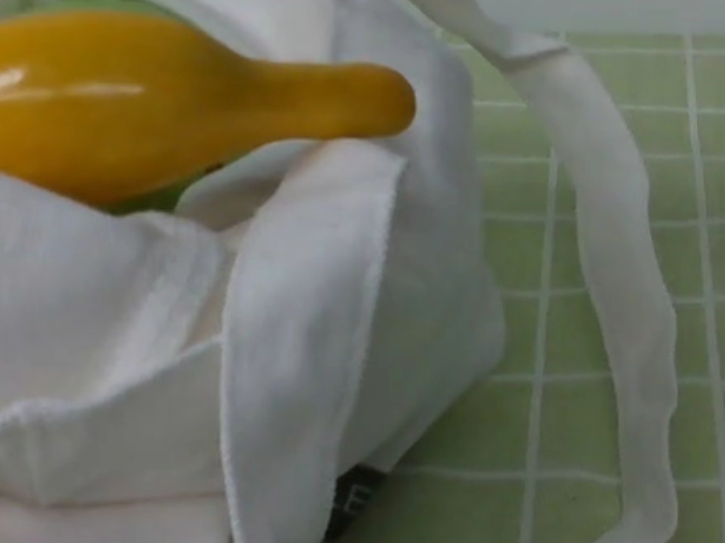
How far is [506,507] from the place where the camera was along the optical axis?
0.350 metres

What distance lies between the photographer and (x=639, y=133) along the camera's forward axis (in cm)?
50.1

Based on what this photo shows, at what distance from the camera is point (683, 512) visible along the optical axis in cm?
34.7

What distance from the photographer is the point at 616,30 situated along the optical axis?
0.575 metres

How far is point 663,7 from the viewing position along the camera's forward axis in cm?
56.8
